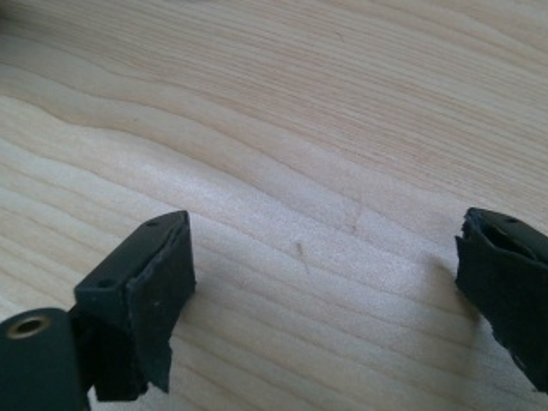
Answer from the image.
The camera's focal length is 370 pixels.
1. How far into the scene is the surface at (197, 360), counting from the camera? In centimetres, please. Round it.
That's 10 centimetres.
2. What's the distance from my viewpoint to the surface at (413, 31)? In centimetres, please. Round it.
15 centimetres.
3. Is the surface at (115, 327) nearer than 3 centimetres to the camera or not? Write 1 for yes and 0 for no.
0
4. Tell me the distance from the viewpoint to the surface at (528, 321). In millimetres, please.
Roughly 65 millimetres.
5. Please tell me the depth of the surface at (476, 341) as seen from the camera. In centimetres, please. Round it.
Somewhere near 9 centimetres.
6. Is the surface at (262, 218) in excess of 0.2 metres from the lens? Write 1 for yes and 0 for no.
0
